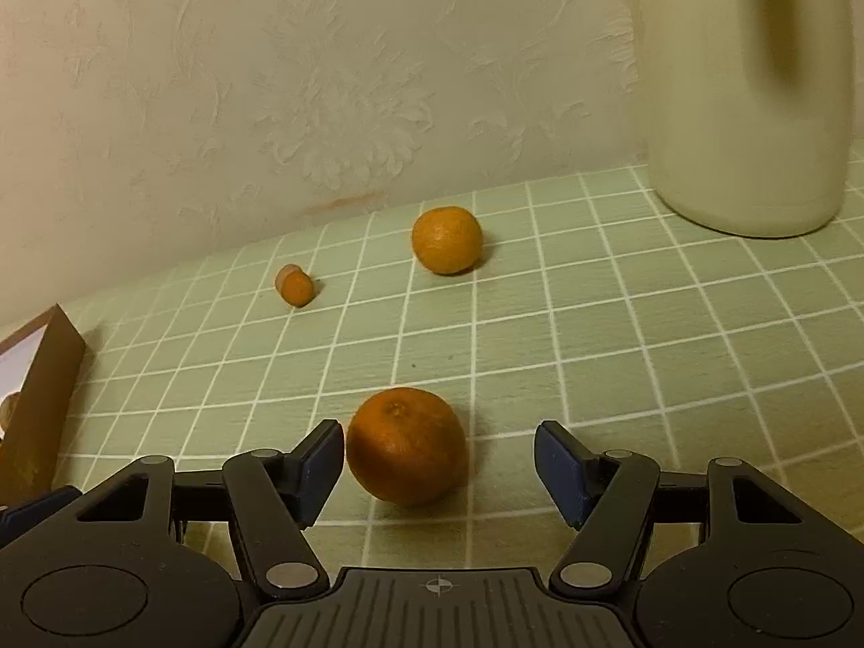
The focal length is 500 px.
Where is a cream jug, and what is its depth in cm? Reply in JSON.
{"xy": [743, 21], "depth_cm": 16.3}
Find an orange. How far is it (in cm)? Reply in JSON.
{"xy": [407, 454], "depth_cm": 15.8}
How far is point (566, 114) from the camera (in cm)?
33.4
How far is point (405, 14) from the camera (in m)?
0.296
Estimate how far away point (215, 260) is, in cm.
38.3
